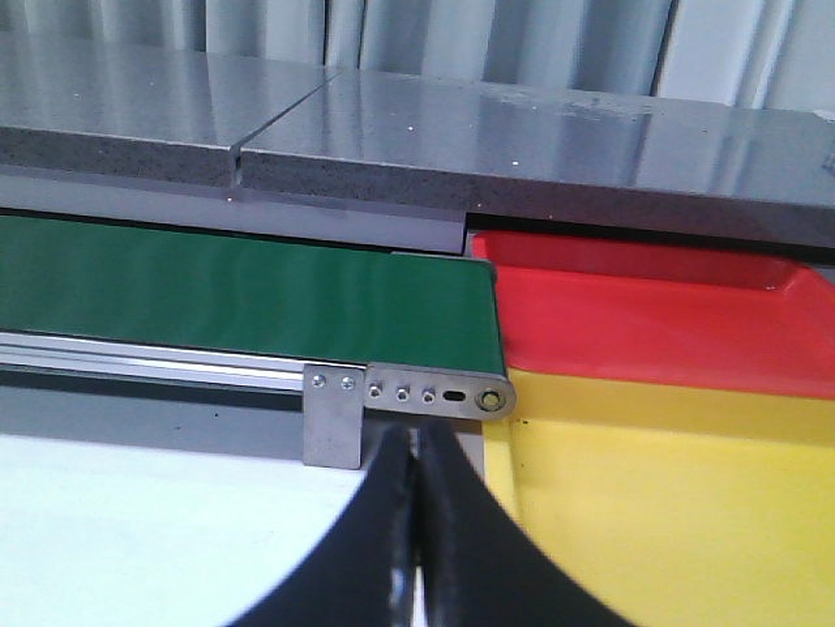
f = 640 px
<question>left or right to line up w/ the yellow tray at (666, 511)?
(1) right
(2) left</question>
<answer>(1)</answer>
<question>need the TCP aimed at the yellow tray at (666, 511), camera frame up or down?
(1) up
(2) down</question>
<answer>(2)</answer>
